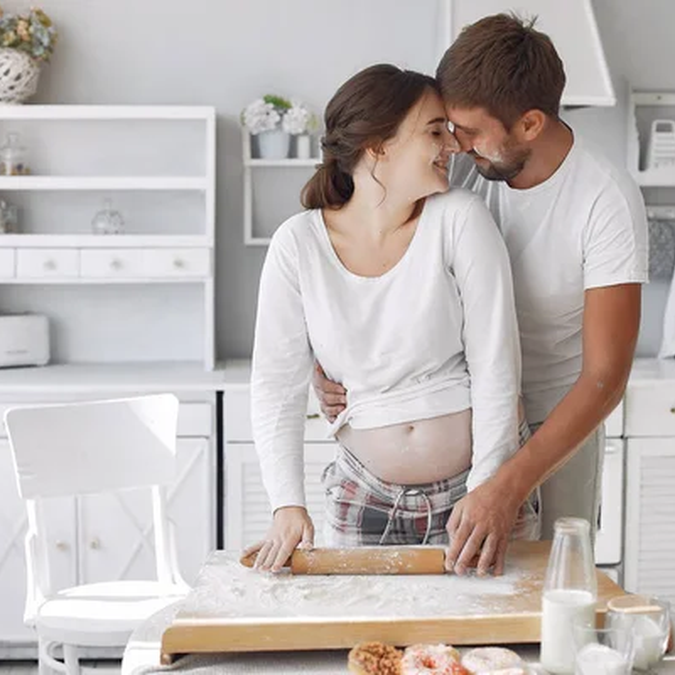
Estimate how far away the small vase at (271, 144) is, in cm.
372.7
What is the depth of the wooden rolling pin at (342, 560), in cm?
170.3
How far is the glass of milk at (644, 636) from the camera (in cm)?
143.9
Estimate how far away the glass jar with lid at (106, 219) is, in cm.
370.5
